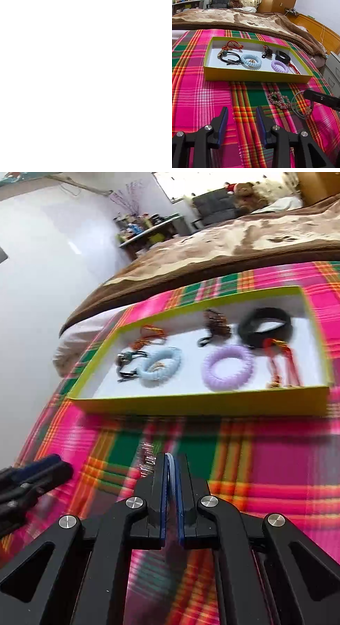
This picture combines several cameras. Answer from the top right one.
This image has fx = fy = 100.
(1) Work out how far the plaid cloth near (188, 95) is from the camera's viewpoint.
Solution: 13.4 cm
(2) depth of the tray near (255, 76)
Solution: 19.0 cm
(3) Which is closer to where the photo was taken from, pixel (275, 75) or pixel (267, 24)?
Solution: pixel (275, 75)
(4) Camera distance of pixel (271, 54)?
Solution: 29.3 cm
(5) What is the depth value of pixel (315, 104)?
Solution: 22.0 cm
(6) I'd like the distance from the camera to pixel (186, 70).
Solution: 16.6 cm
(7) What is the distance between the plaid cloth near (188, 95) and the tray near (255, 76), measured point to point?
Solution: 13.1 cm
(8) Check if pixel (255, 43) is closer to camera than pixel (222, 27). (yes/no)
Solution: yes
